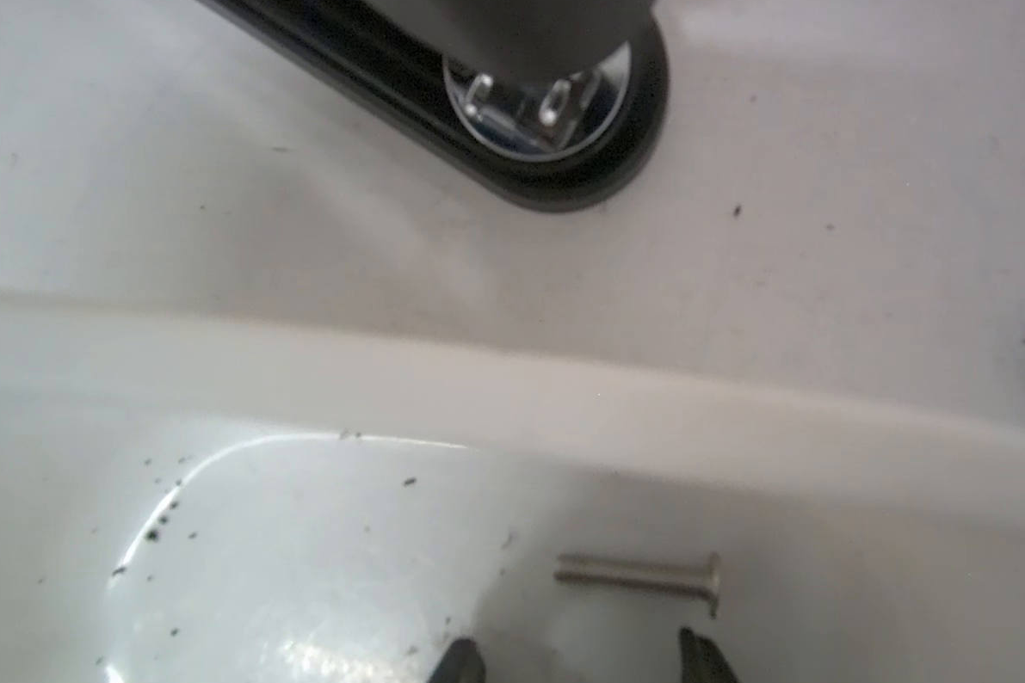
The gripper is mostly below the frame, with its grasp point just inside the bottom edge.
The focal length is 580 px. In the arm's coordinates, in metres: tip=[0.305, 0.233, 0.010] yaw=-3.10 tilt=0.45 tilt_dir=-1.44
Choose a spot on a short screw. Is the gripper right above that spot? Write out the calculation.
Short screw: pixel (639, 569)
Where the gripper would land: (569, 664)
Gap right in the image ≈ 0.012 m
Gap up in the image ≈ 0.016 m
Image right, in the arm's axes = (cos(yaw), sin(yaw)) = (cos(-3.10), sin(-3.10)) = (-0.999, -0.042)
Image up, in the arm's axes = (-sin(yaw), cos(yaw)) = (0.042, -0.999)
Move = gap right × image right + gap up × image up = 0.012 × (-0.999, -0.042) + 0.016 × (0.042, -0.999) = (-0.011, -0.016) m
New position = tip + move = (0.305, 0.233) + (-0.011, -0.016) = (0.294, 0.217) m
Distance to move = √((-0.011)² + (-0.016)²) = 0.019 m
Lined up (within 0.02 m)? 0.019 < 0.02, so yes
